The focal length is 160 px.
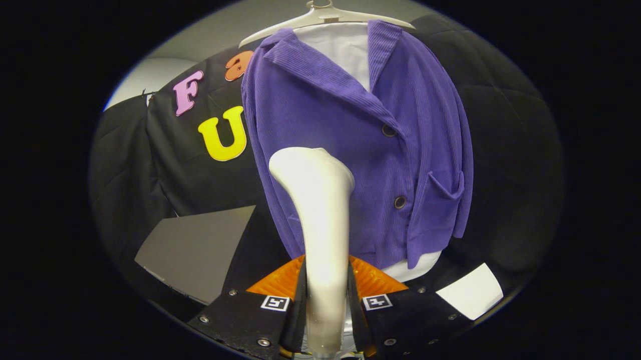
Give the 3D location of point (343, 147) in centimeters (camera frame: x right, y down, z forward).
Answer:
(2.7, -6.5, 23.0)

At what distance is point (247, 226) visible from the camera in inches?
13.03

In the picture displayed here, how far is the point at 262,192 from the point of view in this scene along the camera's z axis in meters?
0.879

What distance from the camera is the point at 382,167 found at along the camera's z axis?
0.762 feet

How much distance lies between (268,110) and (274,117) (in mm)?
16

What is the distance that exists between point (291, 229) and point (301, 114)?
0.766ft

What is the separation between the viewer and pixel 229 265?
0.222m

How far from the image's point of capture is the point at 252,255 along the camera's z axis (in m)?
0.300

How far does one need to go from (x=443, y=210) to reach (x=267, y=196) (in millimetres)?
334

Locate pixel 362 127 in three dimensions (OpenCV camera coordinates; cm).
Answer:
(5.3, -9.5, 21.3)

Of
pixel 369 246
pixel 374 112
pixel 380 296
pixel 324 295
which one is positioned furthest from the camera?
pixel 369 246

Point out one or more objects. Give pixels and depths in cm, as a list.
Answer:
- steamer (320, 220): 11.6 cm

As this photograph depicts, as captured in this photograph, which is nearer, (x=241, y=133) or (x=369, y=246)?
(x=369, y=246)

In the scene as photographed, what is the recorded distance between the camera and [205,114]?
0.650 m

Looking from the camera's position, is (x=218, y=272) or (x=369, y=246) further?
(x=369, y=246)

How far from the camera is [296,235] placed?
301 mm

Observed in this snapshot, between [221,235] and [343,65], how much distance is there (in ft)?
1.459

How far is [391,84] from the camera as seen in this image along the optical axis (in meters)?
0.177
